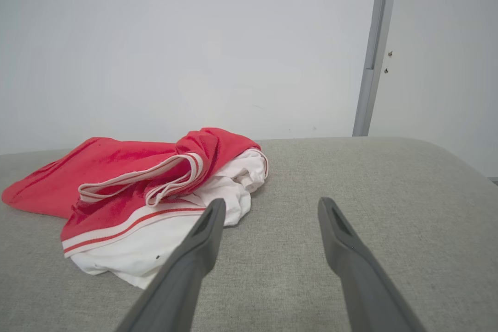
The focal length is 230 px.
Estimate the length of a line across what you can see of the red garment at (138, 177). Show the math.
Real span ≈ 26.9 cm
Edge pixels: (33, 212), (251, 141)
Apparent span = √((251 − 33)² + (212 − 141)²) = 229 px
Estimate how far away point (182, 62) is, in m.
0.514
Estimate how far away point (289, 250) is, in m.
0.206
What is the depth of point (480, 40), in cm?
56.3
